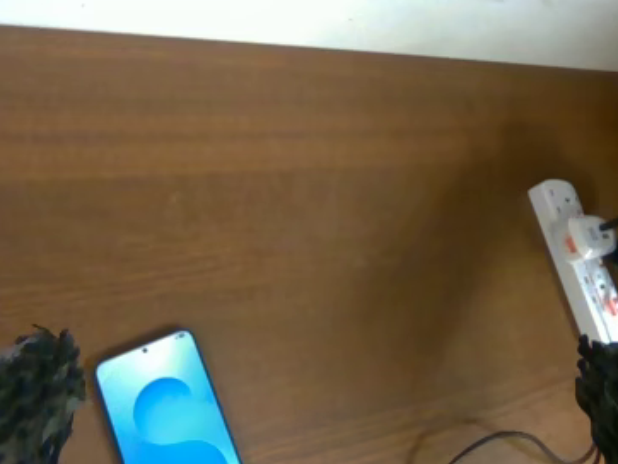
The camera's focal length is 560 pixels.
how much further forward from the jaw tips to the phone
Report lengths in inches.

7.7 inches or so.

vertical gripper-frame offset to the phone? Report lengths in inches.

Move 10.8 inches down.

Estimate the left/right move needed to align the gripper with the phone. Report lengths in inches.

It comes to 4.6 inches to the left.

